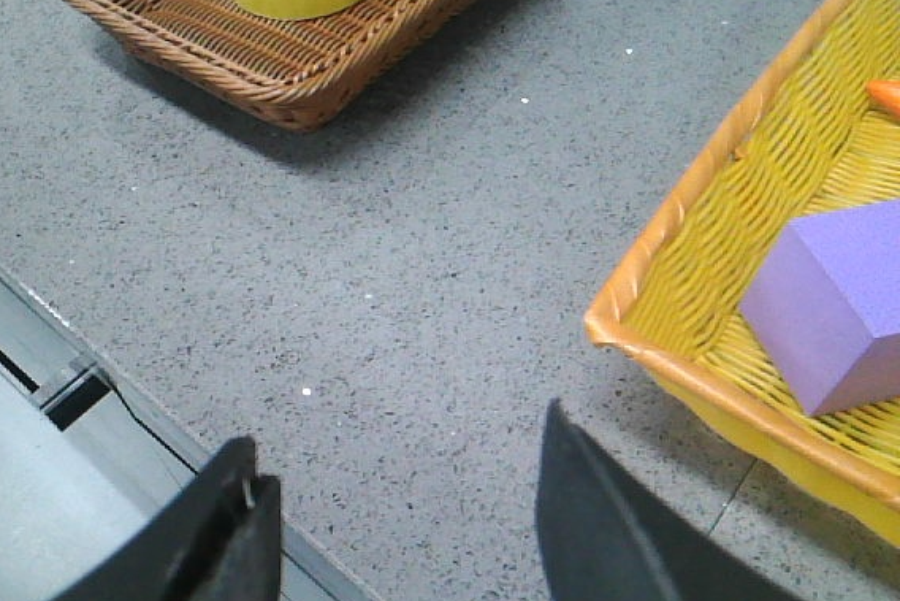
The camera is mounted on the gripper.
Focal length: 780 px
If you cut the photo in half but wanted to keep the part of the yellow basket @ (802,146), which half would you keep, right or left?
right

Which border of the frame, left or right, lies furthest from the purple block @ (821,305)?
left

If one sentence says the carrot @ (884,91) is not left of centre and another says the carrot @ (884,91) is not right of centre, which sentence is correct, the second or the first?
the first

